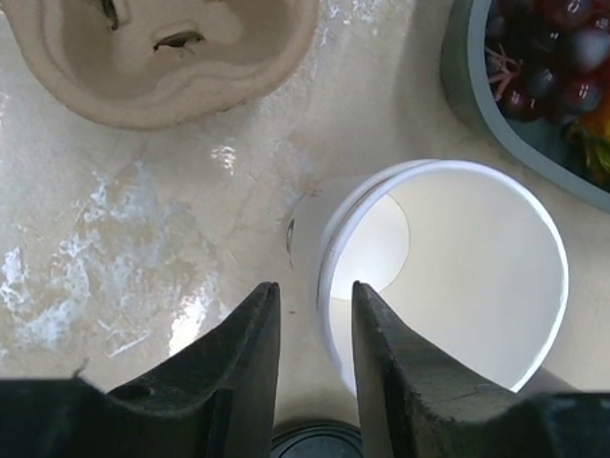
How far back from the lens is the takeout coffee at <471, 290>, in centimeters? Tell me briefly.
20.7 cm, roughly.
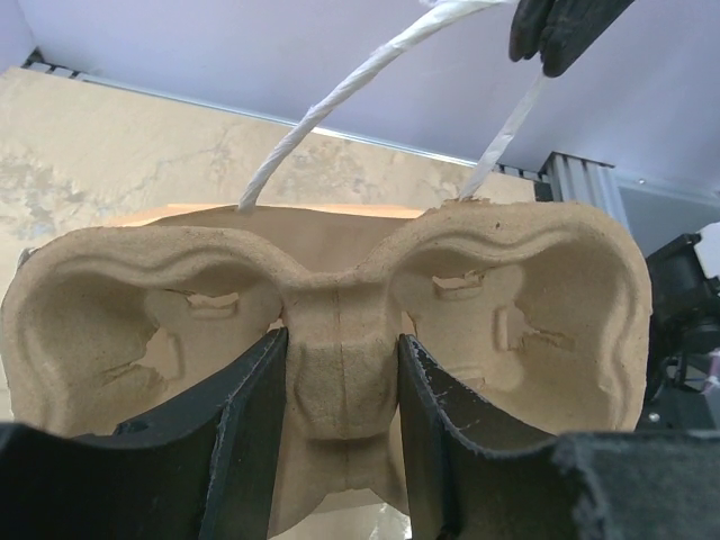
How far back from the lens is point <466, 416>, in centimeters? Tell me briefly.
8.1 cm, roughly.
